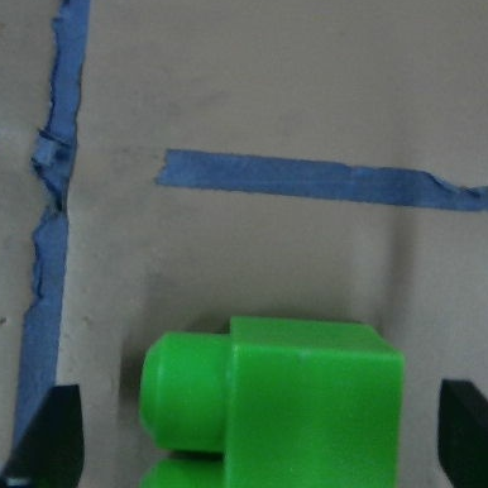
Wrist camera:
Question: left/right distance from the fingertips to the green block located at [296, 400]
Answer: Right by 0.6 centimeters

